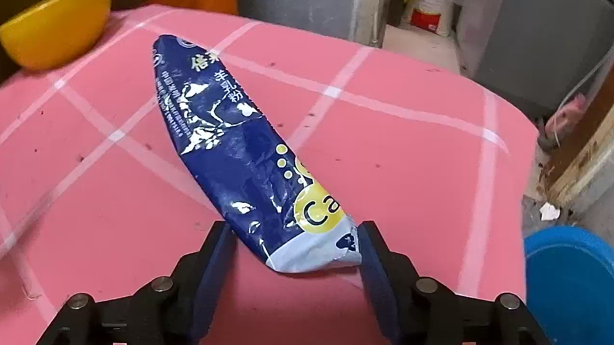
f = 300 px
Would a ruler show the blue milk-powder sachet at (246, 169) as wider than 0.02 meters? Yep
What depth would a depth sensor at the camera report for the yellow bowl at (59, 29) (meters)? 0.188
Guess how far the blue milk-powder sachet at (246, 169) is from the lens. In meters, please. 0.124
